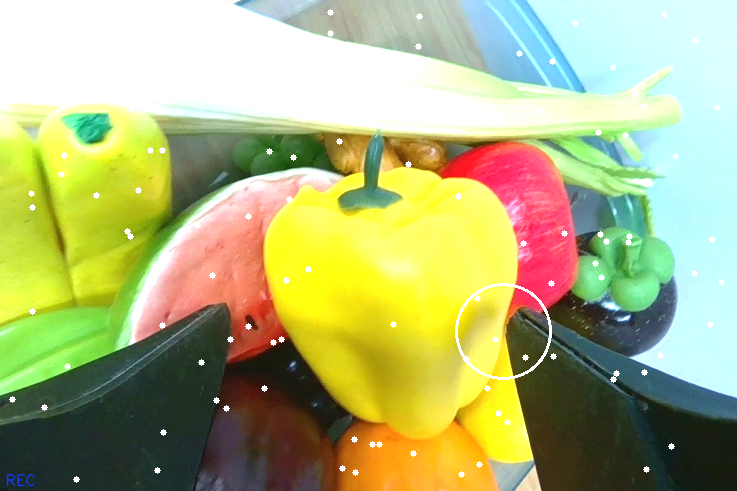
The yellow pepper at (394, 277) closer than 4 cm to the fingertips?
Yep.
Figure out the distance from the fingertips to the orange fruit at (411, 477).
Distance is 6.4 cm.
